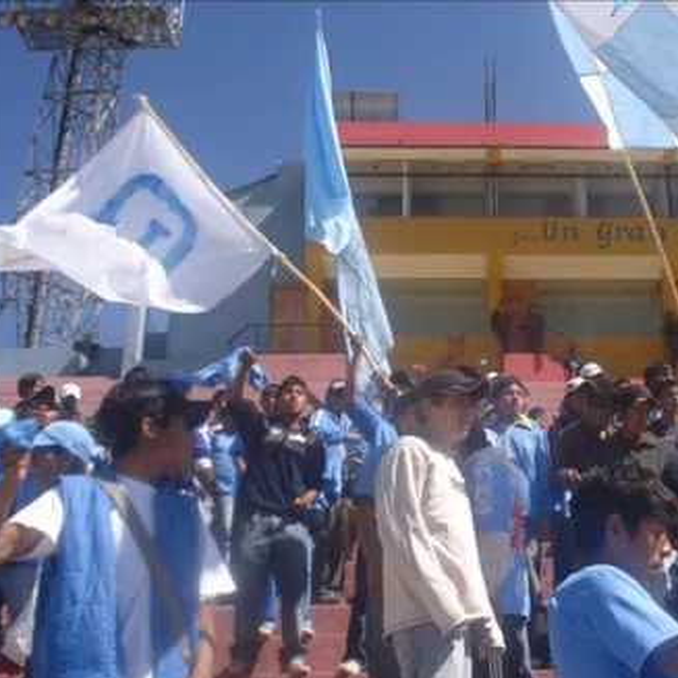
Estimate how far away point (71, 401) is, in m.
7.691
